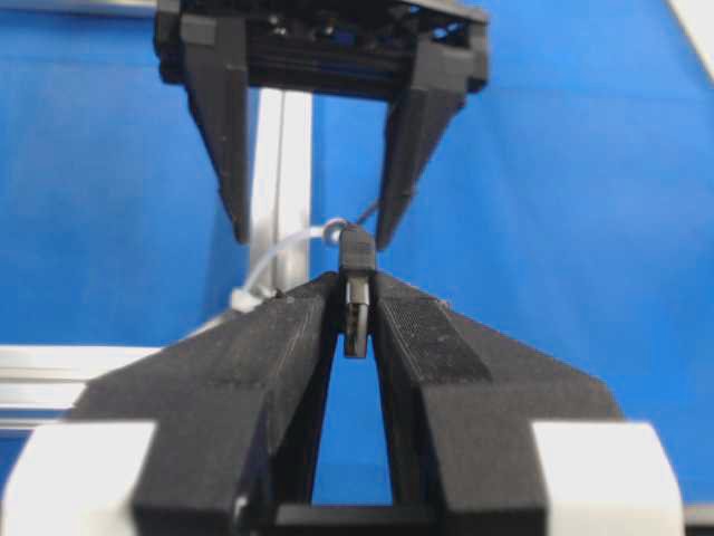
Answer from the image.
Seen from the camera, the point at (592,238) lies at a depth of 42.6 centimetres.
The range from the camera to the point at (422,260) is 40.2 centimetres.
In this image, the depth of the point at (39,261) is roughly 36.2 centimetres.
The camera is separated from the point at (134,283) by 36.4 centimetres.
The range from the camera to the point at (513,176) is 45.4 centimetres.
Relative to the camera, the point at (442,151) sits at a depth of 46.0 centimetres.
